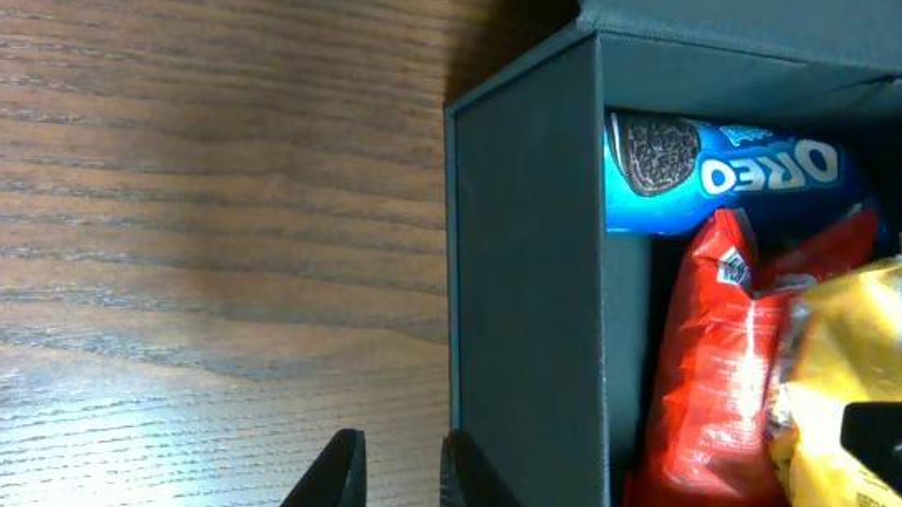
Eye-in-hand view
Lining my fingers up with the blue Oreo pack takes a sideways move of 10.1 centimeters to the right.
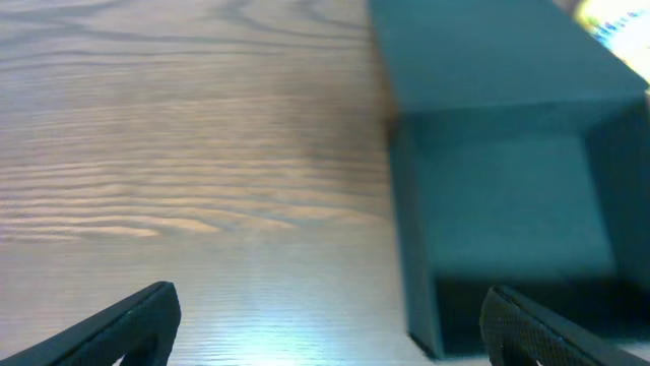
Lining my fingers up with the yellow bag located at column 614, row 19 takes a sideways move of 27.0 centimeters to the right.
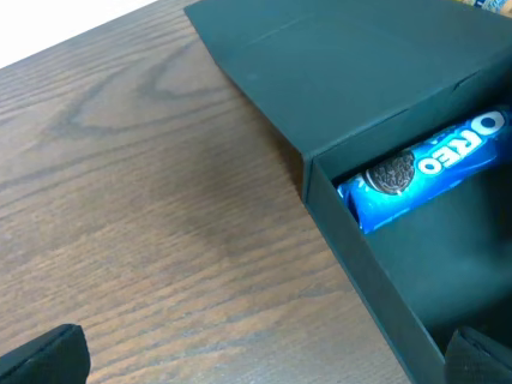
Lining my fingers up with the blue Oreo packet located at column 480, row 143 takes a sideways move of 16.5 centimeters to the right.
